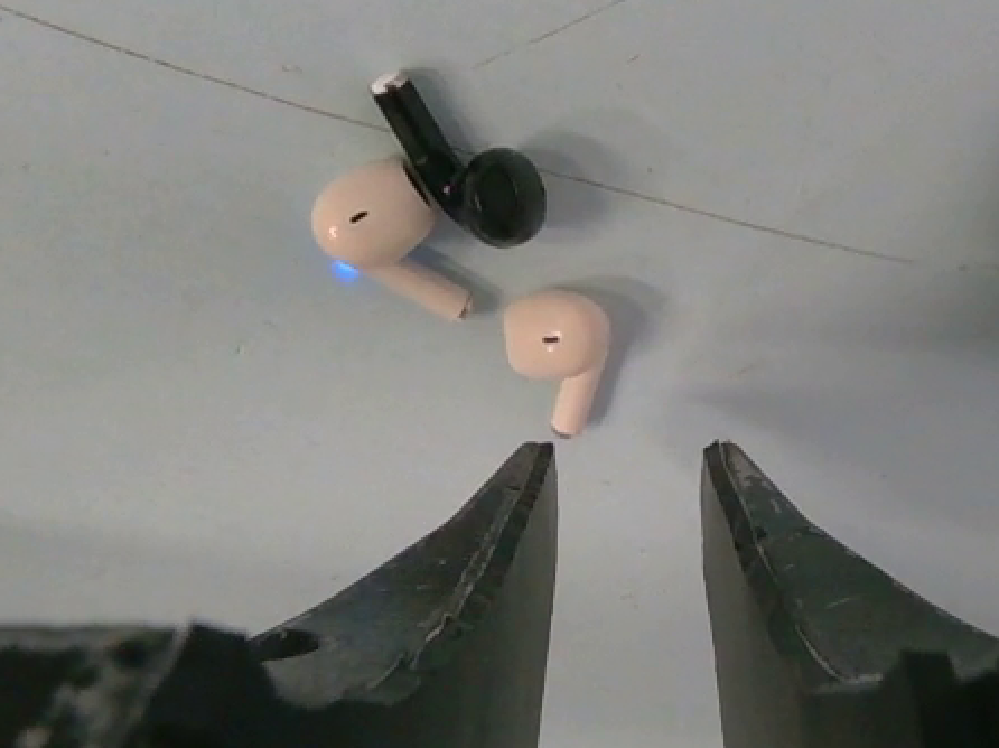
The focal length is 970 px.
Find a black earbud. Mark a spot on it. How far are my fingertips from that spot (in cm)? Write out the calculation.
Where the fingertips would meet: at (627, 460), depth ≈ 14.9 cm
Black earbud: at (487, 189), depth ≈ 14.1 cm
Ahead = object depth − fingertip depth = 14.1 − 14.9 = -0.8 cm
Right of the fingertips ≈ -2.0 cm
Down from the fingertips ≈ -4.0 cm
Distance = √(ahead² + right² + down²) = √((-0.8)² + (-2.0)² + (-4.0)²) = 4.5 cm
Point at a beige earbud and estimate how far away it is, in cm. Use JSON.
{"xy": [375, 220], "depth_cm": 14.3}
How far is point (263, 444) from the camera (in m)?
0.176
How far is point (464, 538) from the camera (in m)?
0.101
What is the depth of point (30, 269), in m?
0.152
